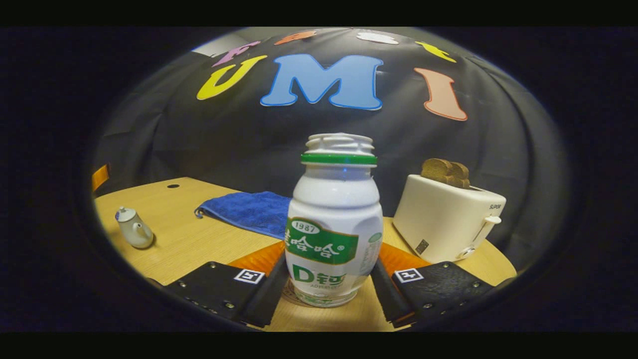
The spot at pixel column 348, row 78 sits 15.3 inches from the camera.
The spot at pixel column 282, row 259 lies at a distance from the spot at pixel column 303, row 248 of about 1.2 inches.
The distance between the lens and the spot at pixel column 282, row 259 is 4.2 inches.
The spot at pixel column 421, row 148 lies at roughly 15.6 inches from the camera.
The spot at pixel column 433, row 142 appears at a camera distance of 15.0 inches.
From the camera's viewpoint, the closer of the spot at pixel column 303, row 248 and the spot at pixel column 330, row 121 is the spot at pixel column 303, row 248.
